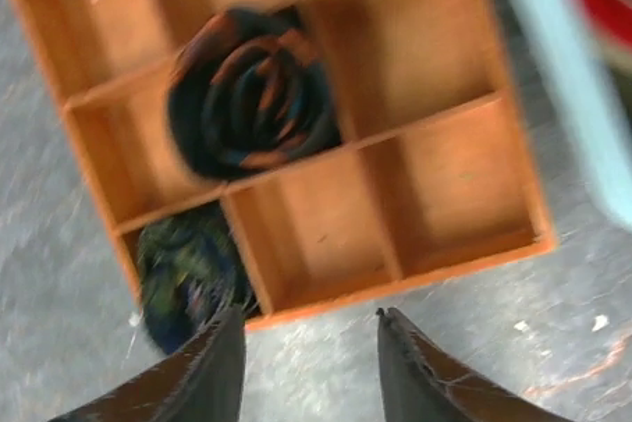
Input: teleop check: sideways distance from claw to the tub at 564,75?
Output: Estimate: 8.8 centimetres right.
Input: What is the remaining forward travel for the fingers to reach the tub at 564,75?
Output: It's 8.8 centimetres.
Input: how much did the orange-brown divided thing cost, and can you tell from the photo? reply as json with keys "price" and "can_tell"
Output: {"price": null, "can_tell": false}
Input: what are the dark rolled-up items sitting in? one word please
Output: tray
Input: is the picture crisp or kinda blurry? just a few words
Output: kinda blurry, soft focus
